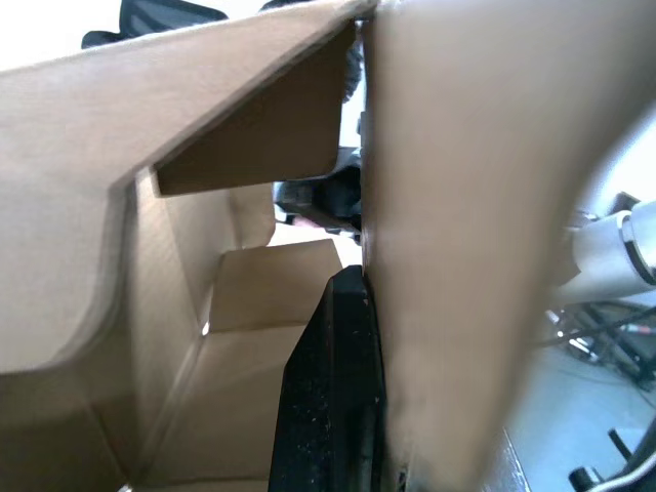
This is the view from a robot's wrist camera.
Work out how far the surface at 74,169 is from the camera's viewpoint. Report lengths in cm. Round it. Approx. 6 centimetres
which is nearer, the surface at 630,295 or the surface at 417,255 The surface at 417,255
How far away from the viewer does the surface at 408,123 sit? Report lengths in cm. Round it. Approx. 7 centimetres
